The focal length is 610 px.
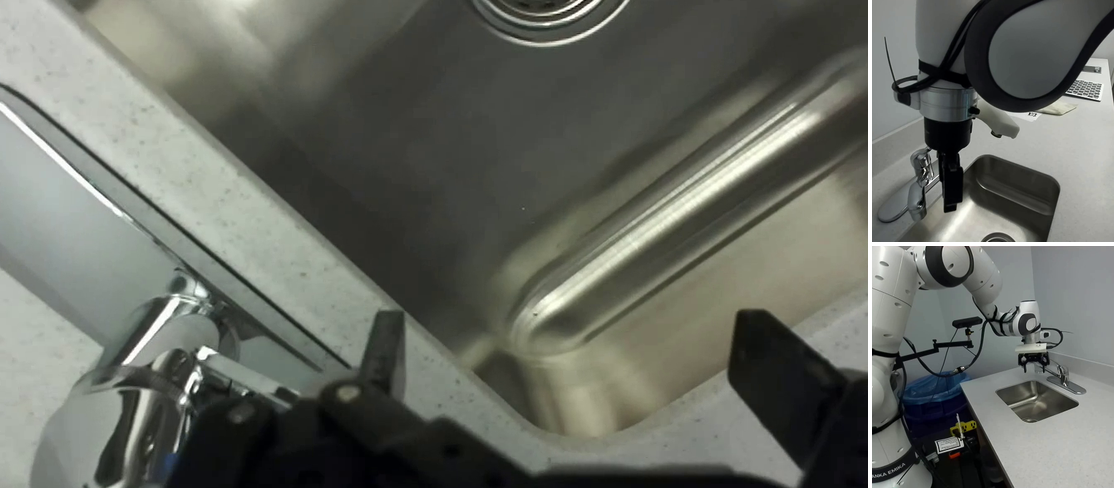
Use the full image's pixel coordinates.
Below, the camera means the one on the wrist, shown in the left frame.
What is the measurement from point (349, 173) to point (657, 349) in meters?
0.21

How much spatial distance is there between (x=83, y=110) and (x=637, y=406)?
291 millimetres

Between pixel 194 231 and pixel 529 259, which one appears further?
pixel 529 259

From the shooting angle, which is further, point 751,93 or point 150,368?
point 751,93

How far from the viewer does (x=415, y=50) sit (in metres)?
0.37

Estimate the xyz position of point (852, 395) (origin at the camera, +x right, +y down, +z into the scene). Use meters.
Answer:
(0.077, 0.028, 0.111)

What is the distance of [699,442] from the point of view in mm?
304

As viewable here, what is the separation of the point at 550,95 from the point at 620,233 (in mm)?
100

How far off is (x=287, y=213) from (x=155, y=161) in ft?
0.17

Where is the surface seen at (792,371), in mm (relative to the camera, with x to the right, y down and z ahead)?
(76, 27, 128)

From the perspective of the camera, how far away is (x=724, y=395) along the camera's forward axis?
292 mm

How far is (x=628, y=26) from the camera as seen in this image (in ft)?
1.21

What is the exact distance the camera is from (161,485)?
16.8 centimetres

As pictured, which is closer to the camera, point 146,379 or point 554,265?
point 146,379

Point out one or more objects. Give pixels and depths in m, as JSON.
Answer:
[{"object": "base plate", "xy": [30, 192], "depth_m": 0.233}]

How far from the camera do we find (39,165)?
22.9 centimetres

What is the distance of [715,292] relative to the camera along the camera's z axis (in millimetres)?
351

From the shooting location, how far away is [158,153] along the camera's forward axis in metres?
0.24
